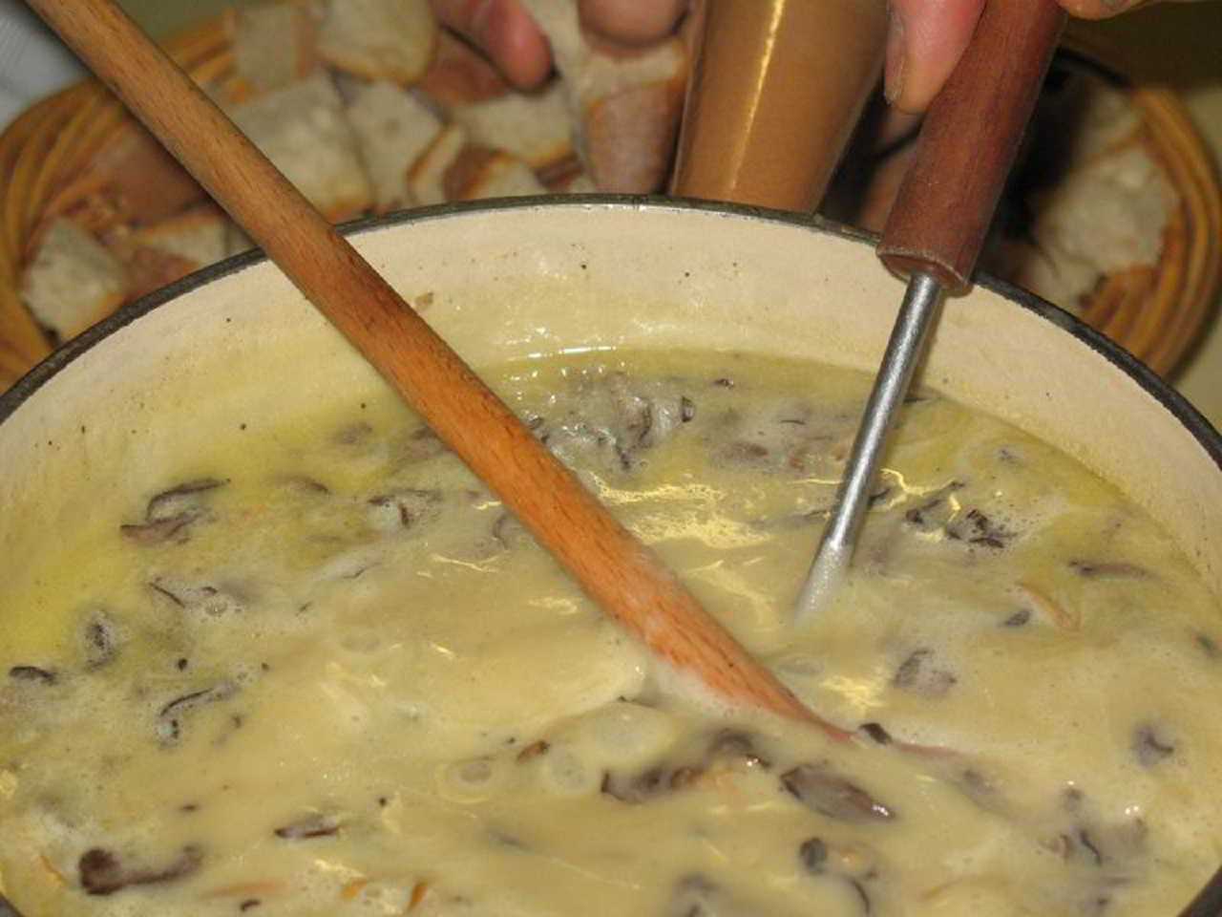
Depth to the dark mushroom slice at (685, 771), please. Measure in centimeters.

48

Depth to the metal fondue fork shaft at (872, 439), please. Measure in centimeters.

50

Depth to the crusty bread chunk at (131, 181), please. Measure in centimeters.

69

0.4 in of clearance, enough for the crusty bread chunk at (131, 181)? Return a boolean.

false

